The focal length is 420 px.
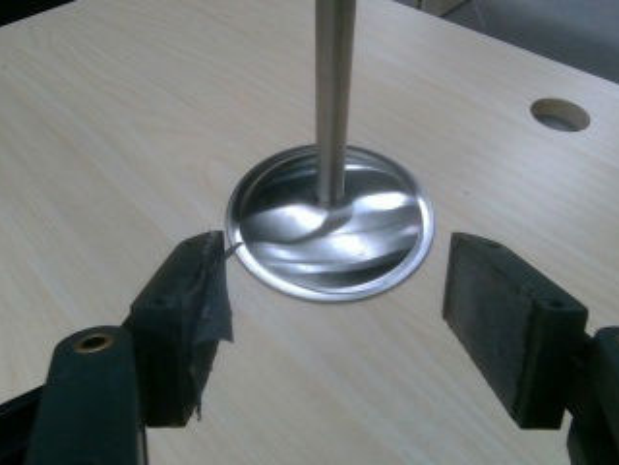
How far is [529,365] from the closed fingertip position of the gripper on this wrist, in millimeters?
54

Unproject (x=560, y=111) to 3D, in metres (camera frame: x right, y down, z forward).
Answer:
(0.233, -0.113, 0.396)

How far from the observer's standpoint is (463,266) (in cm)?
9.5

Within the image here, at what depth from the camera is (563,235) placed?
11.55 inches

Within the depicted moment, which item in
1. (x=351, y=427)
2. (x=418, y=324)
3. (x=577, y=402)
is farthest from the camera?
(x=418, y=324)

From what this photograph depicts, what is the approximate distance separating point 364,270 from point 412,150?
0.420 ft

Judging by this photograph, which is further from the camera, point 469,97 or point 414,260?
point 469,97

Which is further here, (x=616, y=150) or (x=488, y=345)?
(x=616, y=150)

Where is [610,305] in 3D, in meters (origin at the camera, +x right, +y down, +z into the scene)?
(0.184, 0.044, 0.261)

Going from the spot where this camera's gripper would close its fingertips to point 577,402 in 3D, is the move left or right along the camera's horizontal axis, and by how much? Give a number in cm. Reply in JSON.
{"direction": "right", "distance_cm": 3.8}

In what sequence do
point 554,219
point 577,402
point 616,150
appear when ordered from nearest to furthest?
point 577,402 → point 554,219 → point 616,150

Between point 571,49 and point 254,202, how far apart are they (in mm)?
2062

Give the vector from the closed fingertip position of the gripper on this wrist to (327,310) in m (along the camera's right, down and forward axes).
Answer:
(0.006, 0.041, 0.144)

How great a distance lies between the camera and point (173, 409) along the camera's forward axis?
0.07 m

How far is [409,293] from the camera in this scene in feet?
0.87

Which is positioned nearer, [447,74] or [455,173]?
[455,173]

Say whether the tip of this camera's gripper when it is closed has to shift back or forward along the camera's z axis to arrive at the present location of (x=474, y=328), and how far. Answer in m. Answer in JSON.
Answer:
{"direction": "back", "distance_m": 0.023}

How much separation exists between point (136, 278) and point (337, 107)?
167mm

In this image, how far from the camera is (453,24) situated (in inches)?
18.64

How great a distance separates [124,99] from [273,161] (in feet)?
0.57

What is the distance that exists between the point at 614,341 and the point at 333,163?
8.49 inches

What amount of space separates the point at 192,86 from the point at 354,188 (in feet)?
0.67

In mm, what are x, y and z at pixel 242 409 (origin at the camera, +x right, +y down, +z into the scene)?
(-36, 94, 222)

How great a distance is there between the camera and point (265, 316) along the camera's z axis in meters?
0.26

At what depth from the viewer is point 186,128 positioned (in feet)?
1.19

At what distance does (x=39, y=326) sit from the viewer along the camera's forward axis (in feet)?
0.82

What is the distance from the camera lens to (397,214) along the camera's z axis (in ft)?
0.98
